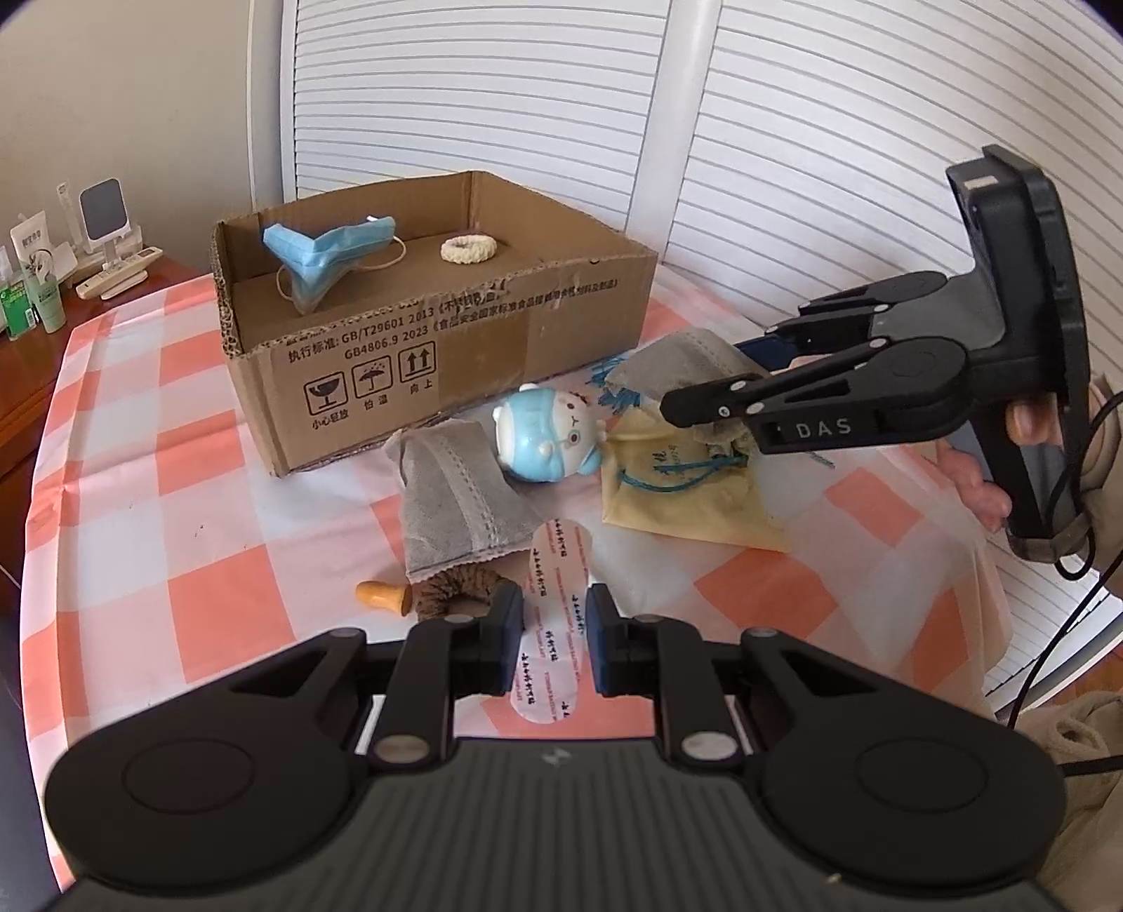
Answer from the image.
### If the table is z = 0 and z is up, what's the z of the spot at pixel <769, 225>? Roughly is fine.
0.06 m

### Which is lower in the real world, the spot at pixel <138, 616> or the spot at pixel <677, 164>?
the spot at pixel <138, 616>

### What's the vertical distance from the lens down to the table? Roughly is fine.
0.19 m

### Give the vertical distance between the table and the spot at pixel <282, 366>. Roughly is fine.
0.07 m

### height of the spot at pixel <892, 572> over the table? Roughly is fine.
0.00 m

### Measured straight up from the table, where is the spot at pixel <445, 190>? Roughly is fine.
0.05 m

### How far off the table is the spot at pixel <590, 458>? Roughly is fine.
0.02 m

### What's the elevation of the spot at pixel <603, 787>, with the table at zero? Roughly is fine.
0.13 m

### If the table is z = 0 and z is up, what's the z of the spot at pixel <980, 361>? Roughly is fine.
0.14 m

